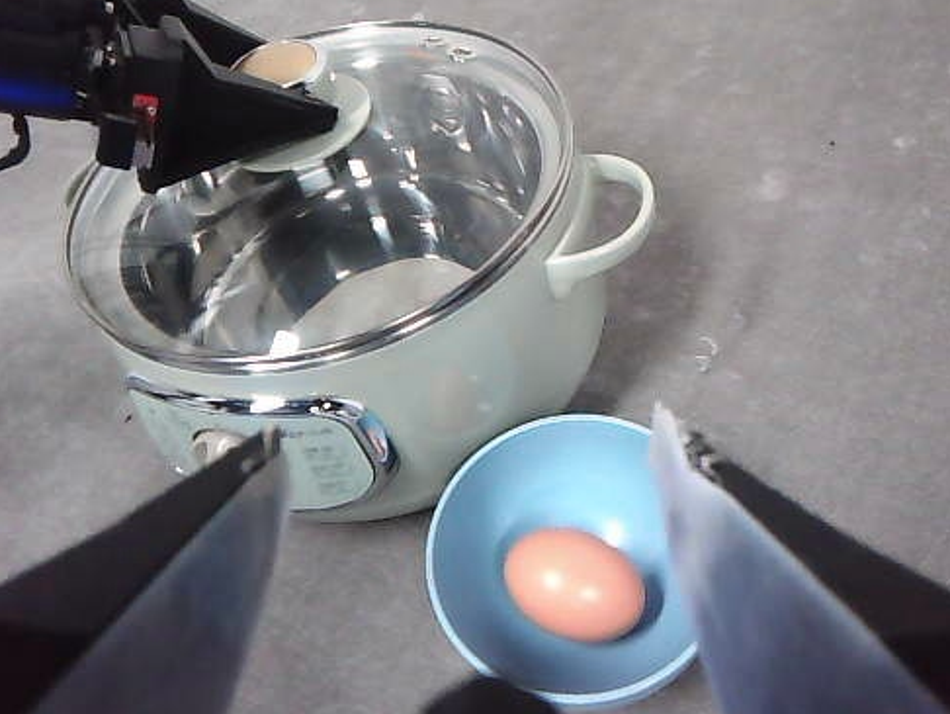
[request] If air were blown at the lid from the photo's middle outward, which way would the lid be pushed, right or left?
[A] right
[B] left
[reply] [B]
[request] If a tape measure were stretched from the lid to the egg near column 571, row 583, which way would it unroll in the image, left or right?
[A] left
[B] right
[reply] [B]
